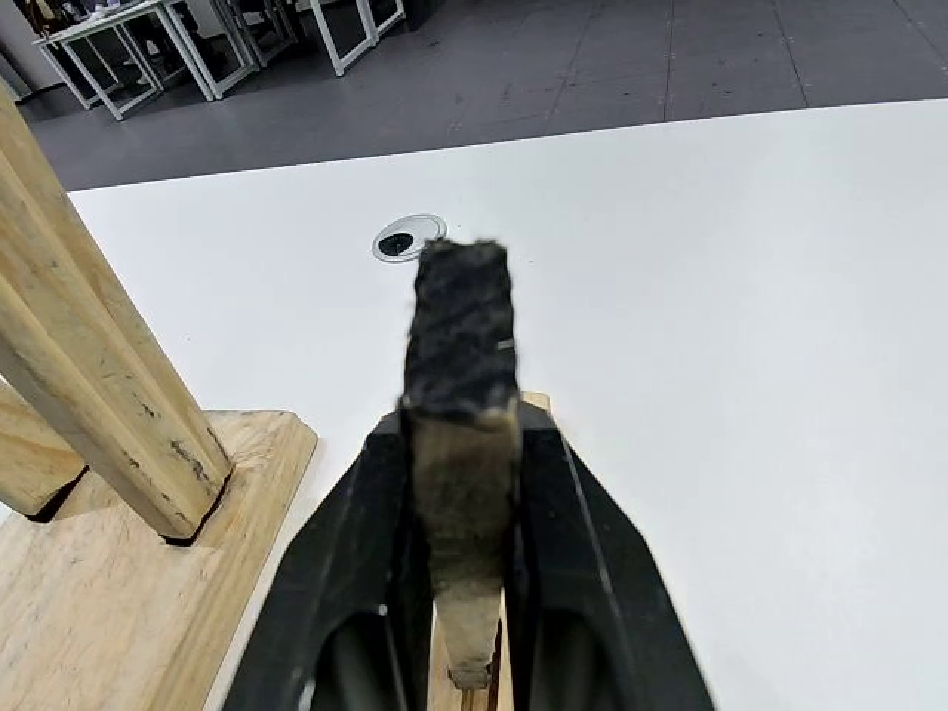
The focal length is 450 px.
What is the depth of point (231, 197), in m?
0.435
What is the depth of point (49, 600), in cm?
18.0
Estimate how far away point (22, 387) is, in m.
0.127
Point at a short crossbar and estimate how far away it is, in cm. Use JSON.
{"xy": [461, 372], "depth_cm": 5.9}
